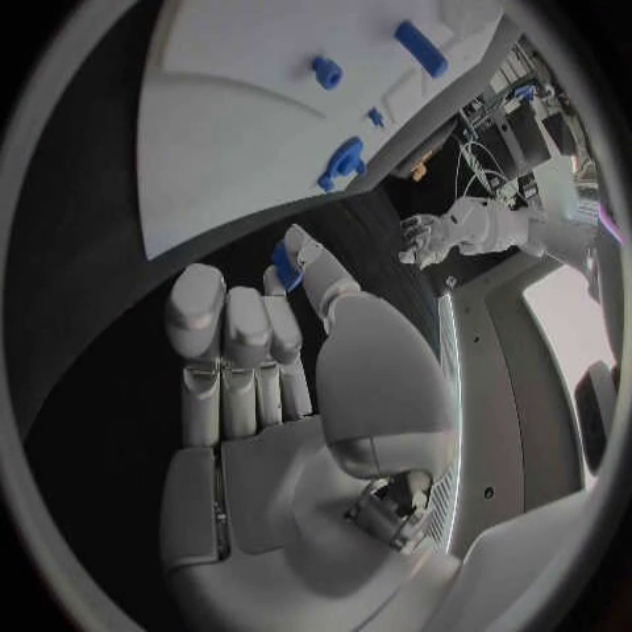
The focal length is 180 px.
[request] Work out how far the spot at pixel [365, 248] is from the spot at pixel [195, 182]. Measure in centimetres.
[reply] Straight line: 143.4 cm.
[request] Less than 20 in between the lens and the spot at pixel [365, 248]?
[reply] no
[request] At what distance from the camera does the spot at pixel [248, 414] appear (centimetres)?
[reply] I'd say 8.6 cm.
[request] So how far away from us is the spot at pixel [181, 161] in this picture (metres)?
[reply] 0.071 m, roughly.
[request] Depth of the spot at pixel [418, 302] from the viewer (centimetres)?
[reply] Its depth is about 173.1 cm.
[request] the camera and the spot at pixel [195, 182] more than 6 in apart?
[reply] no
